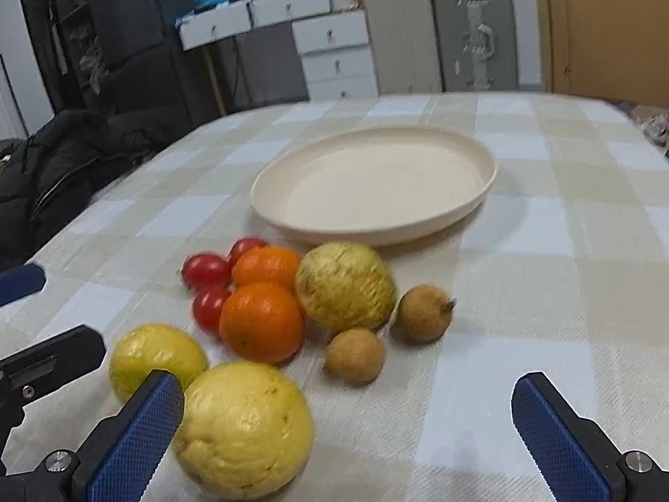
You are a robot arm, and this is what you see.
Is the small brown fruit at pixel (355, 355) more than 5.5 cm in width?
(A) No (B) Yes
(A) No
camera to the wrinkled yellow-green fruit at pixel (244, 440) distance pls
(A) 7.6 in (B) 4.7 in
(B) 4.7 in
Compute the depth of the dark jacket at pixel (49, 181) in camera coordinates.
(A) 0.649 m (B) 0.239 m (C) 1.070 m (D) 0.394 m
(A) 0.649 m
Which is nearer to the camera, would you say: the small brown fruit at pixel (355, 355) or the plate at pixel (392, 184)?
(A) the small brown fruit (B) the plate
(A) the small brown fruit
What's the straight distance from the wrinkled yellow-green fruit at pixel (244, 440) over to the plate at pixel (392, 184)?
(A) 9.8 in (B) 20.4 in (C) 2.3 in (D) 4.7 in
(A) 9.8 in
